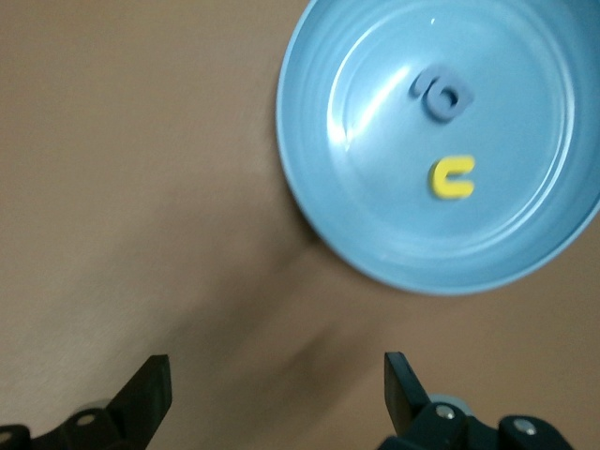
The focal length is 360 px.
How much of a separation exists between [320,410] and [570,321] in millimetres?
177

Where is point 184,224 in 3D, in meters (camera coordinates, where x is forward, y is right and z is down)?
(0.218, -0.071, -0.001)

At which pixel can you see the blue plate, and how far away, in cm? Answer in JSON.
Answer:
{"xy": [376, 244], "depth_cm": 21.4}

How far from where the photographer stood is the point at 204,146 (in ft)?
0.70

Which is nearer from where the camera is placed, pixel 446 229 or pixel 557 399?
pixel 446 229

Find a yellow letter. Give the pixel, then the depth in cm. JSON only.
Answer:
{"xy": [439, 178], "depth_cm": 21.2}

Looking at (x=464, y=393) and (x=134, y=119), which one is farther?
(x=464, y=393)

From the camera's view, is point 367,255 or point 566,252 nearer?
point 367,255

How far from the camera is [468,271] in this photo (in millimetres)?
215

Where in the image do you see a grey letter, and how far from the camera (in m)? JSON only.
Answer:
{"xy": [441, 93], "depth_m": 0.209}

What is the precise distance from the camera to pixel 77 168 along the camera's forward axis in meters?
0.21

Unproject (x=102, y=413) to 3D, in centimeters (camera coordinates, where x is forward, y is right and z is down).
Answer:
(10.7, -5.9, 5.6)

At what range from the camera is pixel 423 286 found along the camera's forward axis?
0.21 metres

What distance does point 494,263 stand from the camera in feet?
0.71

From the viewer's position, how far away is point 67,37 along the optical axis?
20.2 cm

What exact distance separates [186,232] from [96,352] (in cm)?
9.5

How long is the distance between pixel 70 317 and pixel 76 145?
10.4cm

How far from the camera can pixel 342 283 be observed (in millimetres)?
228

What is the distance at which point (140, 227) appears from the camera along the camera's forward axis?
217mm

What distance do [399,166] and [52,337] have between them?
237 mm
